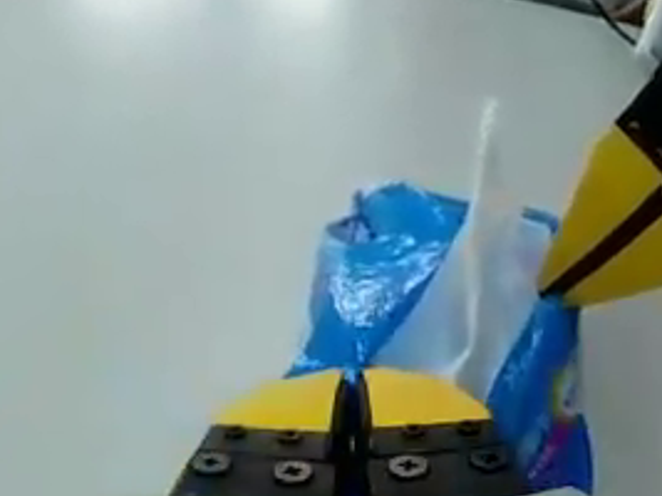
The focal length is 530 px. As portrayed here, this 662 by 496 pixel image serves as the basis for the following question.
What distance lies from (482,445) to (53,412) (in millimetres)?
153

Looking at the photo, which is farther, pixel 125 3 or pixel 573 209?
pixel 125 3

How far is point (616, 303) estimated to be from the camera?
21.0 centimetres

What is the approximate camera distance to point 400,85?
31.6cm

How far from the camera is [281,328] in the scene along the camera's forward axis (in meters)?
0.200

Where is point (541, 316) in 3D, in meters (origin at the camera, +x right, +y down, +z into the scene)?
(0.057, 0.020, 0.135)

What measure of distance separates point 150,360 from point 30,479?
0.218 ft

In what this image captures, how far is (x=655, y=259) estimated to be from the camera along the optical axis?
11.6 cm

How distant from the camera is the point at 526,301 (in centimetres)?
13.6

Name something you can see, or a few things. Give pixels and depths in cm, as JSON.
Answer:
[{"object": "blue soft tissue pack", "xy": [397, 266], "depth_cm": 14.5}, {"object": "round white table", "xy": [38, 169], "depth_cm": 24.6}]

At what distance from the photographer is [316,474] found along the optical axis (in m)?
0.078

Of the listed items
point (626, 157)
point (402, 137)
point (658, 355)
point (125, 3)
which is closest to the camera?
point (626, 157)

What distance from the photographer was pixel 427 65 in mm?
335

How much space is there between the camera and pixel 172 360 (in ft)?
0.611

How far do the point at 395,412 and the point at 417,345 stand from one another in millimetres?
40

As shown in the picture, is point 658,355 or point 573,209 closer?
point 573,209

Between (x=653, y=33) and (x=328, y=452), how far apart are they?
0.393ft

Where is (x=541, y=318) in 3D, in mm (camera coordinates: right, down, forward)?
(56, 21, 134)
